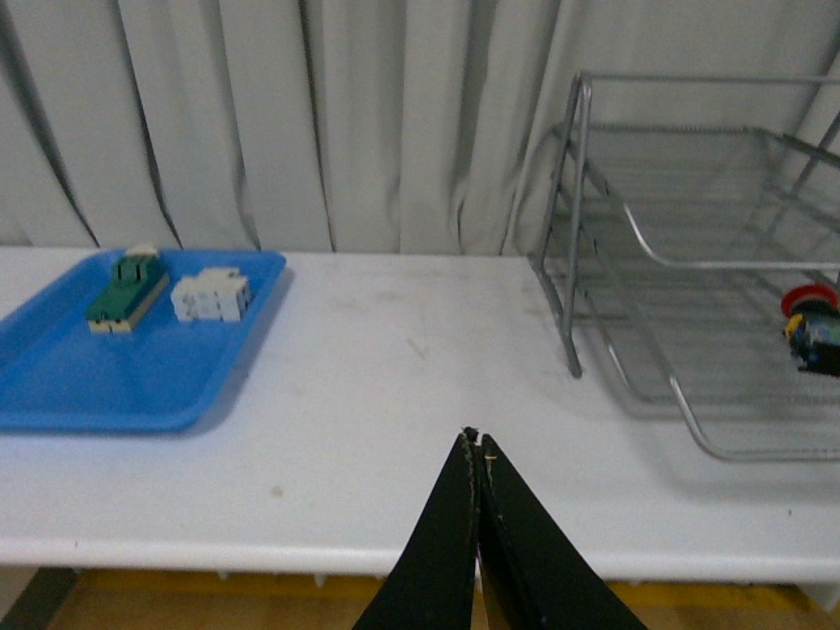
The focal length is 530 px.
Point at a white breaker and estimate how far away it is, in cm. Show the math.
Position in the image: (211, 295)
Edge pixels: (171, 294), (251, 294)
Apparent size = 251 - 171 = 80 px
True size ~ 8.7 cm
Depth = focal length * true size / apparent size = 530 * 8.7 / 80 = 57.6 cm
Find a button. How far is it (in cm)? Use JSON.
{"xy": [814, 330], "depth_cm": 37.7}
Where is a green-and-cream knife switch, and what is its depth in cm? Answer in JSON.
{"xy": [126, 288], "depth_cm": 60.6}
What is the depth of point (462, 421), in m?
0.47
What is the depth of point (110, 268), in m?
0.68
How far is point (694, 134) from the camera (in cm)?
63.4
